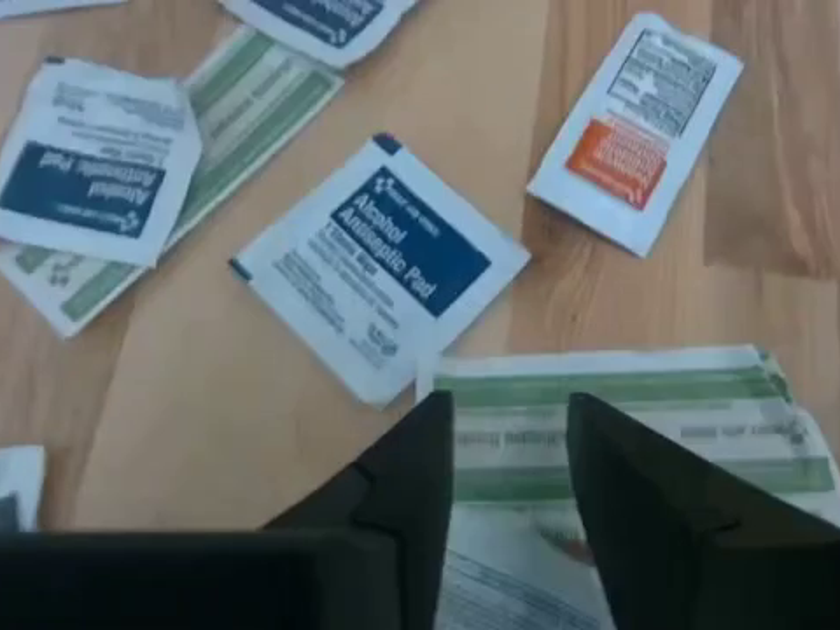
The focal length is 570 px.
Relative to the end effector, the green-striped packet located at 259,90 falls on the left.
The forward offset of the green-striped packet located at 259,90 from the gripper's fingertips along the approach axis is 2.4 inches.
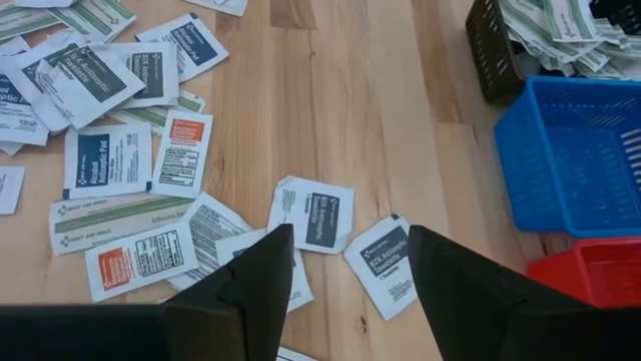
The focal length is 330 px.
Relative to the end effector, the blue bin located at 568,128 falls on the right.
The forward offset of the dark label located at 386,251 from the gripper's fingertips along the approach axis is 4.0 inches.
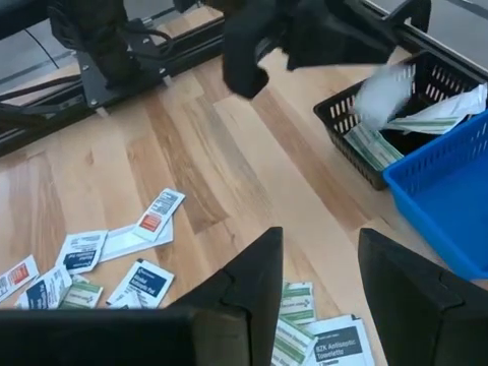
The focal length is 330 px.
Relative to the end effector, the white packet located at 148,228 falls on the left.
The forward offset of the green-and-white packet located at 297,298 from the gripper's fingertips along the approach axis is 5.4 inches.
